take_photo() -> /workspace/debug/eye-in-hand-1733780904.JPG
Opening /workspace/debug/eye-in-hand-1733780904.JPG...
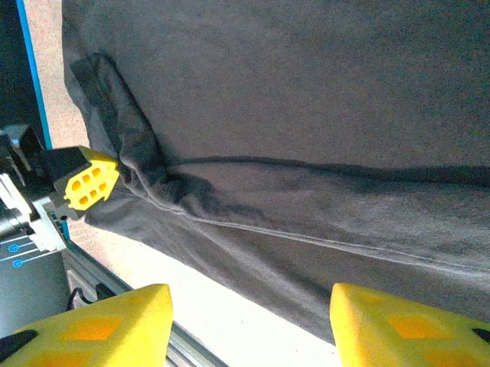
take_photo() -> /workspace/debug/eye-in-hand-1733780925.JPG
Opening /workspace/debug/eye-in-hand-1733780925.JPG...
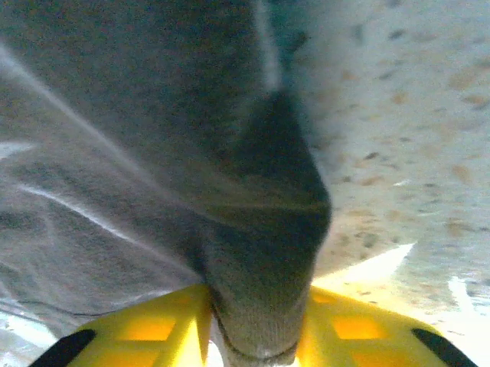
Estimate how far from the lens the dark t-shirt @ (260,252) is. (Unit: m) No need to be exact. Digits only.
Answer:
0.07
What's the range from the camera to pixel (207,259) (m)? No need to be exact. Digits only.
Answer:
0.08
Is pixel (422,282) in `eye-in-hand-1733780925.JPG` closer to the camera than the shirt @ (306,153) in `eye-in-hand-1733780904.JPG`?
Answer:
yes
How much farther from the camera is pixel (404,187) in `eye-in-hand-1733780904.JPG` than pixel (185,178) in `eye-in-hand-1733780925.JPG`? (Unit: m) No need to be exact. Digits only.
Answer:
0.10
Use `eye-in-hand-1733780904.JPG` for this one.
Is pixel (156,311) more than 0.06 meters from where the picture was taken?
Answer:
yes
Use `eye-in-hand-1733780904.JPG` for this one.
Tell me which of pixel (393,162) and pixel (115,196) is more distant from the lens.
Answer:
pixel (115,196)
